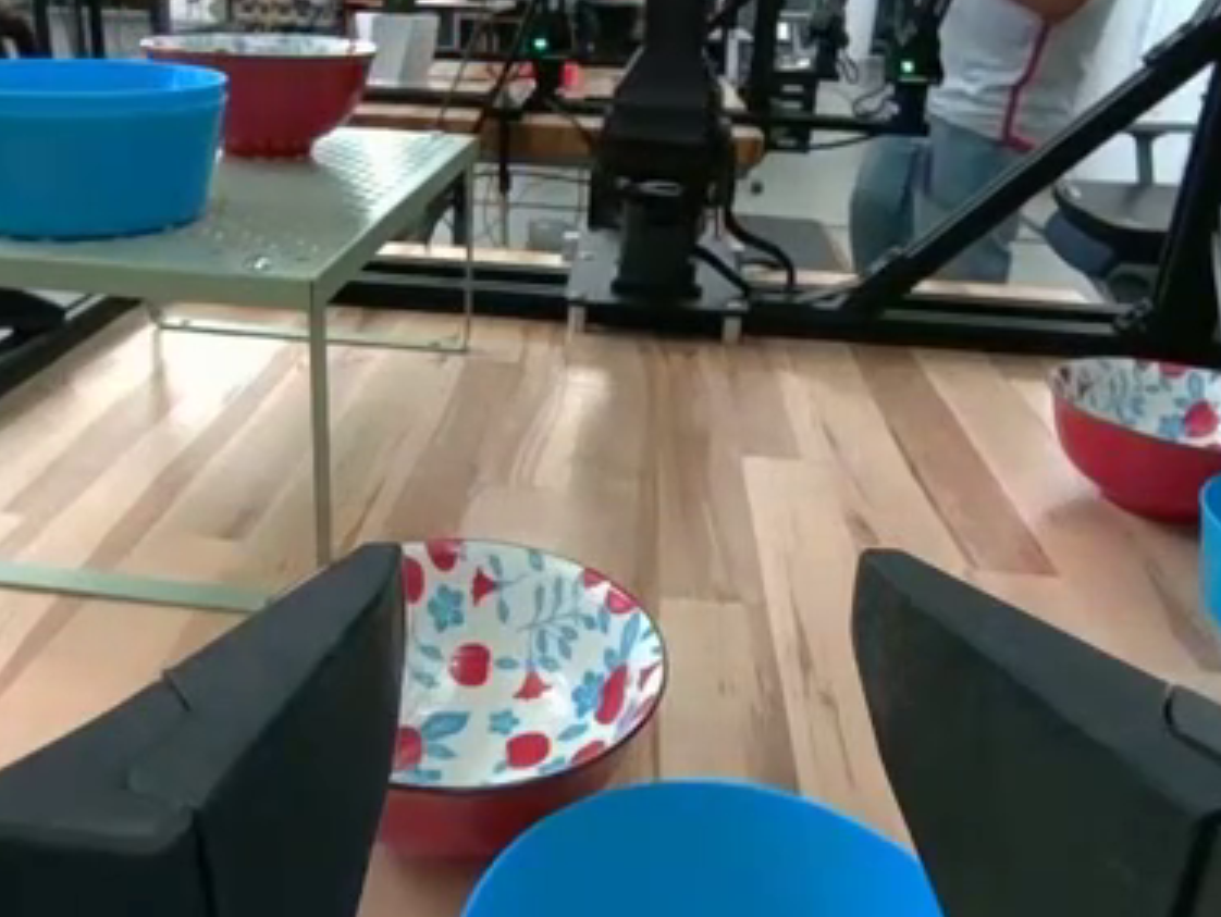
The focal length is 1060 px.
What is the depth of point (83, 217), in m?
0.374
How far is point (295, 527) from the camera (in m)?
0.478
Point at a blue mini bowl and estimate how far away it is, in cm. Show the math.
Pixel: (40, 177)
Endpoints: (60, 117), (61, 241)
Apparent size = √((61 - 60)² + (241 - 117)²) = 124 px
Real size ≈ 4.5 cm
Depth = focal length · real size / apparent size = 1060 · 4.5 / 124 = 38.5 cm
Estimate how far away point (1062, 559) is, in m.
0.480
